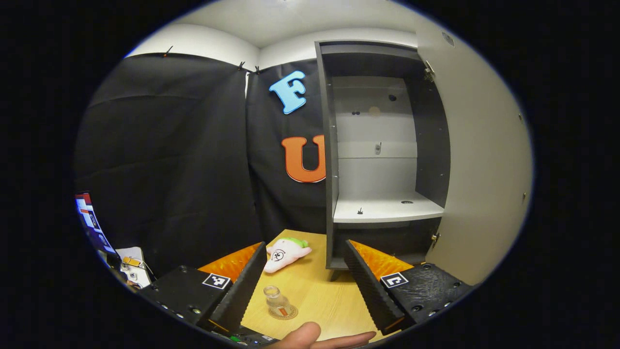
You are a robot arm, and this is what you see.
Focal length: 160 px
> Please tell me the depth of the point at [302, 100] as seen from the camera.
[A] 82 cm
[B] 57 cm
A
> Which is nearer to us in this shot, the point at [297, 97] or the point at [411, 270]?
[A] the point at [297, 97]
[B] the point at [411, 270]
B
> Tell me how far into the scene the point at [327, 69] sits, measured from the camera.
[A] 20 cm
[B] 38 cm
B
> Given 100 cm, is the point at [351, 159] nearer the camera than that?
[A] No
[B] Yes
B
> depth check: the point at [339, 206] vs the point at [238, 218], which is farther
[A] the point at [238, 218]
[B] the point at [339, 206]
A
> What distance separates the point at [327, 69] from the point at [339, 206]?
[A] 96 cm
[B] 51 cm
B
> What is the Euclidean distance between the point at [351, 159] and the point at [238, 218]?
[A] 20 cm
[B] 159 cm
[C] 40 cm
[D] 79 cm
D
> Roughly how far is the point at [411, 270] from the point at [302, 100] in the actual scene?
[A] 180 cm
[B] 97 cm
B
